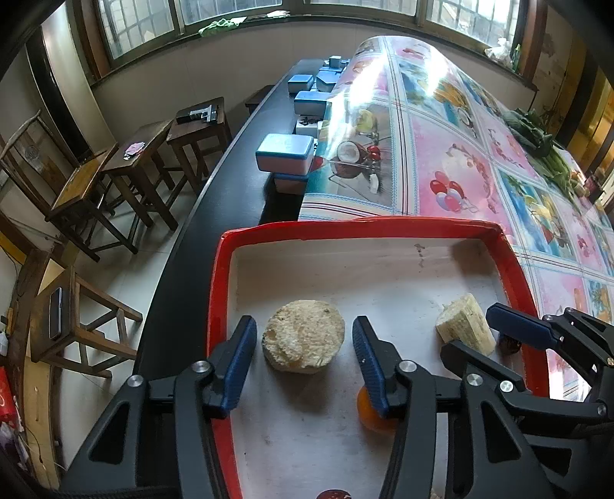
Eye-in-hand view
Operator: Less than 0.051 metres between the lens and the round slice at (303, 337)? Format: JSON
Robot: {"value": false}
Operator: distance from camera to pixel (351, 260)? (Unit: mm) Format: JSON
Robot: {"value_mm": 149}
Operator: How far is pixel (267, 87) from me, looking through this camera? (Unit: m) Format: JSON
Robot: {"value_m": 0.995}
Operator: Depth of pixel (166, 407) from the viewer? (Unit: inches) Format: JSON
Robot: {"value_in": 2.5}
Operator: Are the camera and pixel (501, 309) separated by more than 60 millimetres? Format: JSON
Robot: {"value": true}
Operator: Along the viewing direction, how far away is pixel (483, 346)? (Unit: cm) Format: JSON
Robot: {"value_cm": 9.5}
